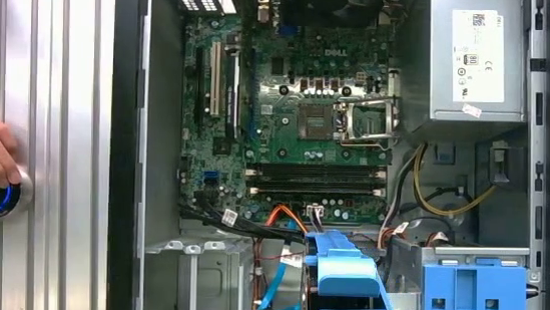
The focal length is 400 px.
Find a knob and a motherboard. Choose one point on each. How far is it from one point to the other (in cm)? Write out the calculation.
Knob: pixel (11, 199), depth: about 46.3 cm
Motherboard: pixel (290, 111), depth: about 47.2 cm
Gap across the image: about 34.4 cm
Depth gap = 47.2 - 46.3 = 0.9 cm
Distance = sqrt(gap across the image^2 + depth gap^2) = sqrt(34.4^2 + 0.9^2) = 34.4 cm
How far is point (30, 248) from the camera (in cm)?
48.6
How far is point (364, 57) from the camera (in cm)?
47.3
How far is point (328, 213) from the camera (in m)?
0.461
